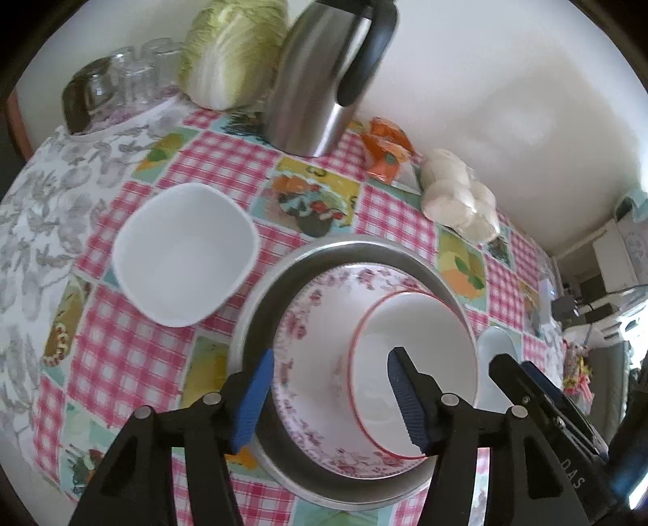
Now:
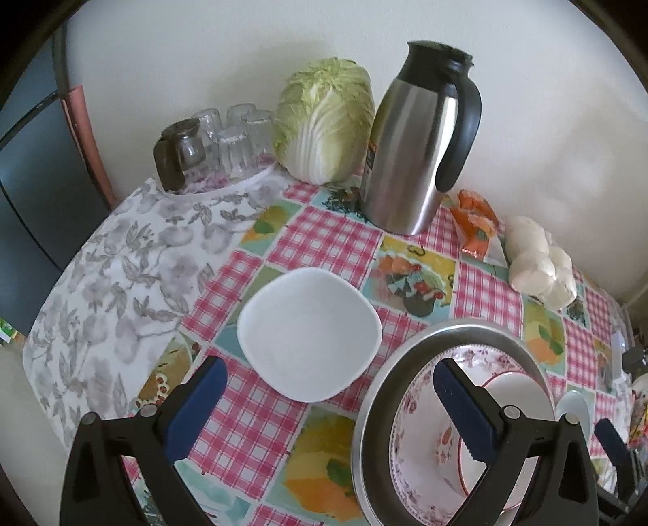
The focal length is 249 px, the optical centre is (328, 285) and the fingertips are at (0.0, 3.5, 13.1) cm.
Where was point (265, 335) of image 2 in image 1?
[137, 259]
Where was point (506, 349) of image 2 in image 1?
[413, 272]
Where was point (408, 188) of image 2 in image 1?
[312, 108]
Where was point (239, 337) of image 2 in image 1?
[114, 264]
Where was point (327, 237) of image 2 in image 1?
[221, 160]
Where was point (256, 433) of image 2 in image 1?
[148, 374]
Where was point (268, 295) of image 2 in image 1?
[143, 217]
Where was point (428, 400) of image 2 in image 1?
[322, 326]
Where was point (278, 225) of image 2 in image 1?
[172, 151]
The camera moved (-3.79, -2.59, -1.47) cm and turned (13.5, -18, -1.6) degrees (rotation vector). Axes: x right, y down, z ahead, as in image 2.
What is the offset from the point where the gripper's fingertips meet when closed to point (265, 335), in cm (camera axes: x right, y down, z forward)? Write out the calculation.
Same point in image 1: (137, 259)
Lens distortion: too large to triangulate
Estimated depth ≈ 23.2 cm
Right of the camera ≈ -6.1 cm
Down from the camera ≈ 4.9 cm
From the fingertips = (right, down, depth) - fingertips = (-6.1, 4.9, 23.2) - (0.0, 3.5, 13.1) = (-6.1, 1.4, 10.1) cm
Between the fingers? no
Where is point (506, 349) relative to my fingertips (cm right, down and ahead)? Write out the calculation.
Same point in image 1: (413, 272)
Lens distortion: too large to triangulate
Estimated depth ≈ 20.6 cm
Right of the camera ≈ 18.7 cm
Down from the camera ≈ 6.7 cm
From the fingertips = (right, down, depth) - fingertips = (18.7, 6.7, 20.6) - (0.0, 3.5, 13.1) = (18.7, 3.2, 7.5) cm
Between the fingers? no
